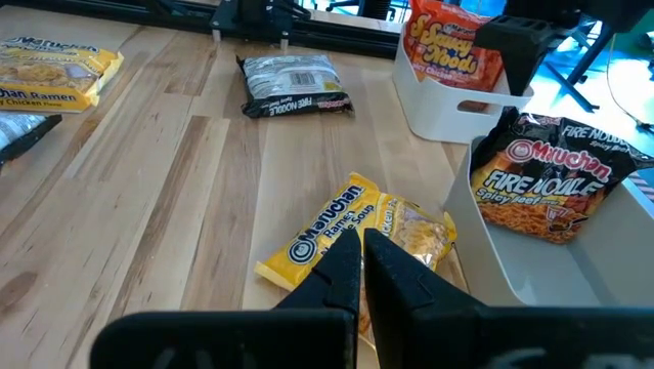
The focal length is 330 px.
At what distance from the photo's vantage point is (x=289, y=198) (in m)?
0.33

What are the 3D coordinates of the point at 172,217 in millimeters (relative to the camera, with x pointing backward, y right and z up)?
(-293, -136, -29)

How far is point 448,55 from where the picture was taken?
0.45m

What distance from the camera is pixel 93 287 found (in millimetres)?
242

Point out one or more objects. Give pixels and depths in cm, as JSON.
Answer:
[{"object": "dark packet", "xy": [552, 185], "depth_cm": 29.8}]

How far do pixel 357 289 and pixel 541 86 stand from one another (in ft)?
10.96

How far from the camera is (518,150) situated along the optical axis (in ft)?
0.93

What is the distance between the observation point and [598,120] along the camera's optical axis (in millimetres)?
2446

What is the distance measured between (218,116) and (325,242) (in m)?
0.23

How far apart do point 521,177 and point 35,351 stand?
388mm

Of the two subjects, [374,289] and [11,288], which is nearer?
[374,289]

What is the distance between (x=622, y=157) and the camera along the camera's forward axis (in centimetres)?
27.7

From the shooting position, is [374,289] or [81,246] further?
[81,246]

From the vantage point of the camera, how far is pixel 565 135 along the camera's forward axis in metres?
0.28

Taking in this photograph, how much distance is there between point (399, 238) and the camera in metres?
0.27

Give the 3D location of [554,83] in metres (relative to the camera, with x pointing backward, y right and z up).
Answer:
(-2.839, 1.985, 0.881)

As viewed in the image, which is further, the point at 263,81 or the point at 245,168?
the point at 263,81

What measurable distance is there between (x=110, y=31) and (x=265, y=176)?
38.1 cm
